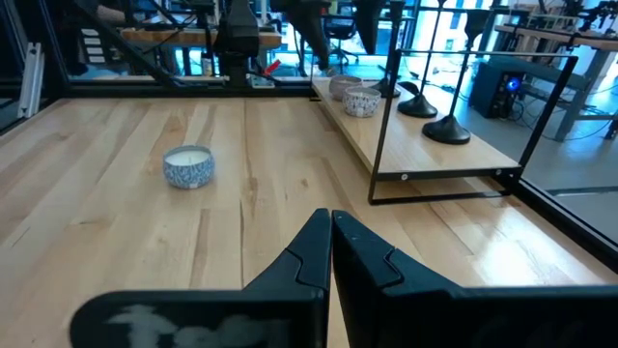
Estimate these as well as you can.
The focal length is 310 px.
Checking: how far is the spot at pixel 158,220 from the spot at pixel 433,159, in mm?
335 mm
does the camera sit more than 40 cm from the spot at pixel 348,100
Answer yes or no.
Yes
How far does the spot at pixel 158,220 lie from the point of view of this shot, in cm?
33.6 cm
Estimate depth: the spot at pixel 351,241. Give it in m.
0.080 m
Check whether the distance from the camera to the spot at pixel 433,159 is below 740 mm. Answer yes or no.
Yes
